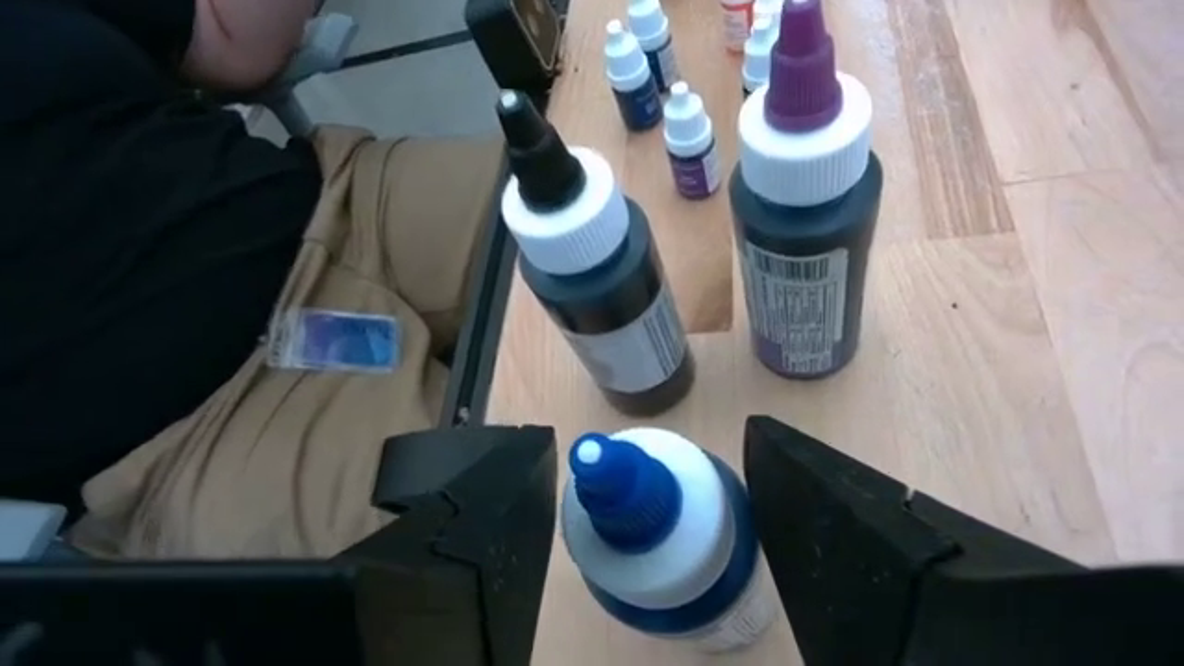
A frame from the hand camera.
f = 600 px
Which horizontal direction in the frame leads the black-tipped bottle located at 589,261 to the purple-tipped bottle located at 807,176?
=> right
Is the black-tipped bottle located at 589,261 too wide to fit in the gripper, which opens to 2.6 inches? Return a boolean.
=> false
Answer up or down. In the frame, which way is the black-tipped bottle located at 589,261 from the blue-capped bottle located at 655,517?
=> up
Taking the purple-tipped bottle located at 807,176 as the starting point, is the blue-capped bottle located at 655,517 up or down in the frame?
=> down
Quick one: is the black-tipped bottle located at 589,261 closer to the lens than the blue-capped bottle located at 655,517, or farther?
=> farther
